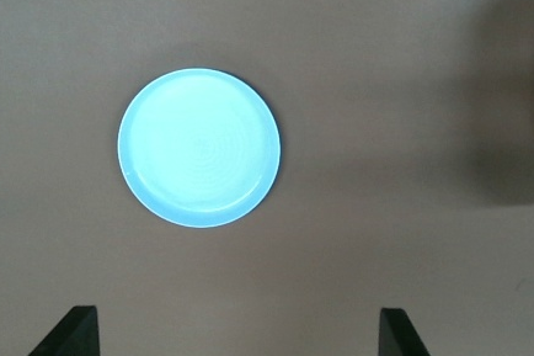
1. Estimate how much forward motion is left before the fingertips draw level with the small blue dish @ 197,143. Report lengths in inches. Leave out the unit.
15.8
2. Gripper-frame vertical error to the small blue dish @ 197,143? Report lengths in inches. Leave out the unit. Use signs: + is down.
-1.6
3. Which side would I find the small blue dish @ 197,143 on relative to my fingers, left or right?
left
